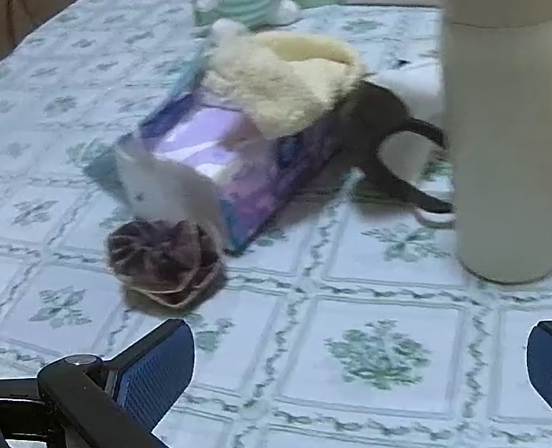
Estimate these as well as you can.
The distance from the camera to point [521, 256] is 288 mm.
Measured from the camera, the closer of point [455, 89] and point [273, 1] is point [455, 89].
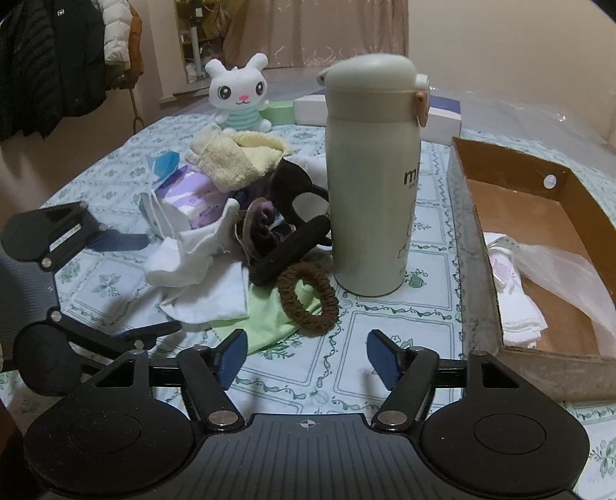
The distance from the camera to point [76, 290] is 264 mm.
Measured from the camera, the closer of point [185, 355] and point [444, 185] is point [185, 355].
